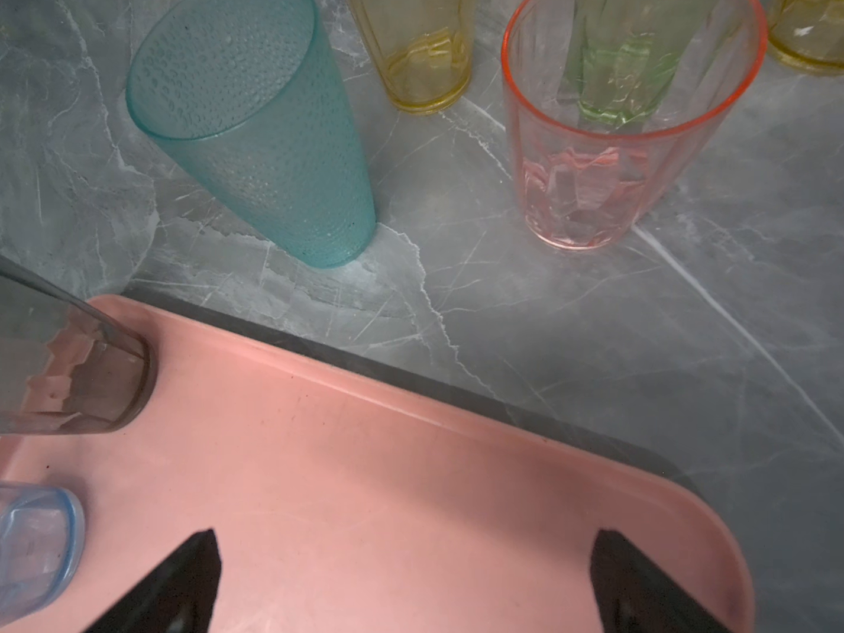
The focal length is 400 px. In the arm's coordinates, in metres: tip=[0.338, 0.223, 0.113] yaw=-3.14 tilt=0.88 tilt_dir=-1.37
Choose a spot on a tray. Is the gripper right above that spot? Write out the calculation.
Tray: pixel (404, 522)
Where the gripper would land: (447, 527)
Offset right in the picture ≈ -0.020 m
Offset up in the picture ≈ 0.002 m
Picture right, in the arm's axes = (cos(yaw), sin(yaw)) = (cos(-3.14), sin(-3.14)) = (-1.000, -0.002)
Picture up, in the arm's axes = (-sin(yaw), cos(yaw)) = (0.002, -1.000)
Move = offset right * picture right + offset up * picture up = -0.020 * (-1.000, -0.002) + 0.002 * (0.002, -1.000) = (0.020, -0.002) m
Target = tip + move = (0.338, 0.223) + (0.020, -0.002) = (0.358, 0.221) m
Length of the move = sqrt(0.020^2 + (-0.002)^2) = 0.02010 m
Lined up (within 0.02 m)? 0.02010 >= 0.02, so no
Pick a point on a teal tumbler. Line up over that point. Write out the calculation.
Teal tumbler: pixel (278, 167)
Where the gripper would land: (447, 527)
Offset right in the picture ≈ -0.047 m
Offset up in the picture ≈ 0.123 m
Picture right, in the arm's axes = (cos(yaw), sin(yaw)) = (cos(-3.14), sin(-3.14)) = (-1.000, -0.002)
Picture up, in the arm's axes = (-sin(yaw), cos(yaw)) = (0.002, -1.000)
Move = offset right * picture right + offset up * picture up = -0.047 * (-1.000, -0.002) + 0.123 * (0.002, -1.000) = (0.047, -0.123) m
Target = tip + move = (0.338, 0.223) + (0.047, -0.123) = (0.385, 0.100) m
Length of the move = sqrt(0.047^2 + (-0.123)^2) = 0.132 m
Lined up before the move (within 0.02 m)? 0.132 >= 0.02, so no
